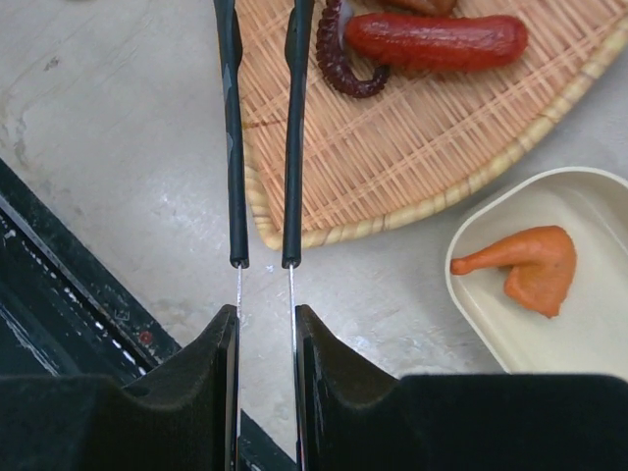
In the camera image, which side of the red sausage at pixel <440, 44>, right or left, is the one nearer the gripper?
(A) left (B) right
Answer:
(A) left
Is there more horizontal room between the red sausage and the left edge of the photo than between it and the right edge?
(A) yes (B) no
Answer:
(A) yes
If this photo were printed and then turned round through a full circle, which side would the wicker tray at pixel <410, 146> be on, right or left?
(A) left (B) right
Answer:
(B) right
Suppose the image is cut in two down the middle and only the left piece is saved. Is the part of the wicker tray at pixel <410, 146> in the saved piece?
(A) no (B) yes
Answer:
(A) no
